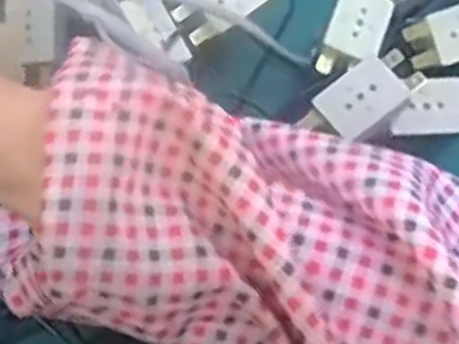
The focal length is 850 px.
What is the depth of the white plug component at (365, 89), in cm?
40.7
